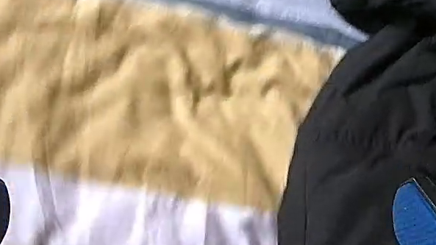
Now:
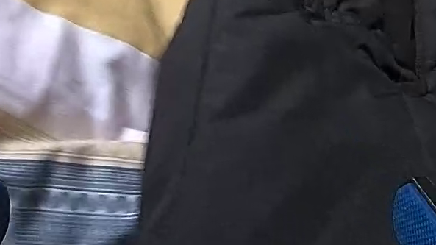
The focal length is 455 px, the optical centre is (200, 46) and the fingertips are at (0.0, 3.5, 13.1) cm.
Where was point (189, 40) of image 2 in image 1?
[292, 205]
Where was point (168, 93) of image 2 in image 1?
[286, 240]
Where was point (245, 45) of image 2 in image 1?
[330, 201]
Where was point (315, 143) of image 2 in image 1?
out of view
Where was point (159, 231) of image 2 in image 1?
out of view
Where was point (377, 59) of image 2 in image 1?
[433, 175]
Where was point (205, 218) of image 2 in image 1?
out of view
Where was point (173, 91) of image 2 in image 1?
[288, 243]
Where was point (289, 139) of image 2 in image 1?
out of view
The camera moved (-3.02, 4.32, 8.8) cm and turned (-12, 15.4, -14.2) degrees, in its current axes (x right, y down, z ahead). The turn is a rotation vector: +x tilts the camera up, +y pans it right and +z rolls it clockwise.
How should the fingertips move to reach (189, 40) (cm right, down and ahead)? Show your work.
Same point in image 1: (292, 205)
Lens distortion: too large to triangulate
Estimated depth ≈ 21.0 cm
Right of the camera = (x - centre x) × depth / focal length = (189 - 200) × 21.0 / 455 = -0.5 cm
Down from the camera = (y - centre y) × depth / focal length = (40 - 46) × 21.0 / 455 = -0.3 cm
Offset = (right, down, depth) - fingertips = (-0.5, -0.3, 21.0) - (0.0, 3.5, 13.1) = (-0.5, -3.8, 7.9) cm
Would the fingertips close on that exact spot? no
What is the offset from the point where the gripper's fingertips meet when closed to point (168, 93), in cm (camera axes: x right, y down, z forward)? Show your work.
Same point in image 1: (286, 240)
Lens distortion: too large to triangulate
Estimated depth ≈ 19.5 cm
Right of the camera = (x - centre x) × depth / focal length = (168 - 200) × 19.5 / 455 = -1.4 cm
Down from the camera = (y - centre y) × depth / focal length = (93 - 46) × 19.5 / 455 = 2.0 cm
Offset = (right, down, depth) - fingertips = (-1.4, 2.0, 19.5) - (0.0, 3.5, 13.1) = (-1.4, -1.5, 6.4) cm
Would the fingertips close on that exact spot? no
